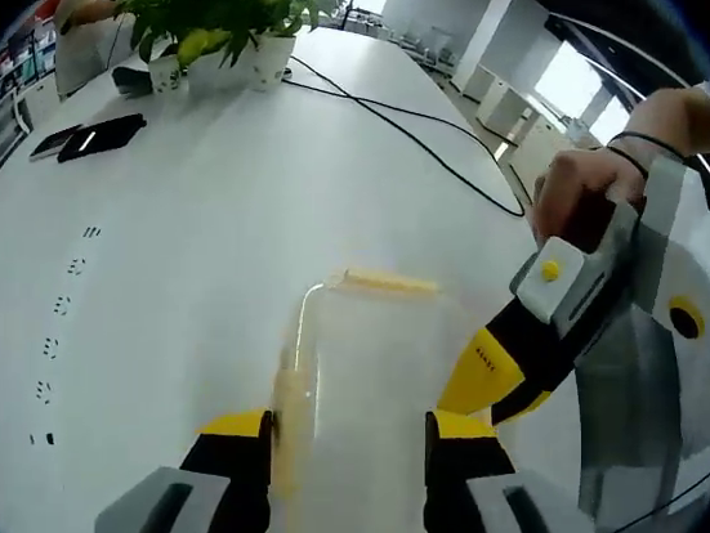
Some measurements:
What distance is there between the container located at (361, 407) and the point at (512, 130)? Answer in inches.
147.9 inches

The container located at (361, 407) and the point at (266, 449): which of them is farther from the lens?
The container located at (361, 407)

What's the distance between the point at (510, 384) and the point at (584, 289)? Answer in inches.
2.0 inches

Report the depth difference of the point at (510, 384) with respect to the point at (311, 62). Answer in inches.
-18.6 inches

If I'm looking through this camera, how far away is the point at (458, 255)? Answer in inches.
11.7 inches

